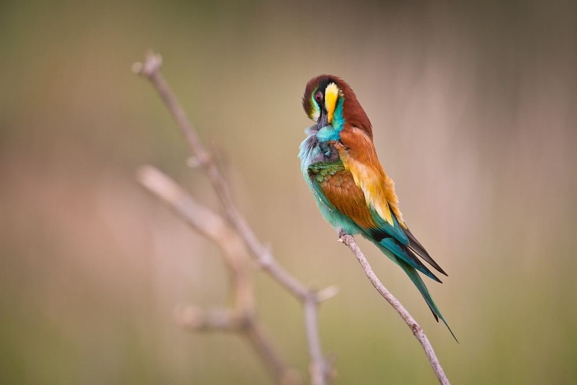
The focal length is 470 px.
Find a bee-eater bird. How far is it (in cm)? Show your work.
Position in the image: (356, 179)
Edge pixels: (307, 84), (453, 336)
Size in the image = sqrt((453 - 307)**2 + (336 - 84)**2) = 291 px
Physical size ~ 20.5 cm
Distance from the camera = focal length * physical size / size in the image = 470 * 20.5 / 291 = 33.1 cm
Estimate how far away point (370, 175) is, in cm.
32.8
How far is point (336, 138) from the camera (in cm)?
32.8
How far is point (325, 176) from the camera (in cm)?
33.8
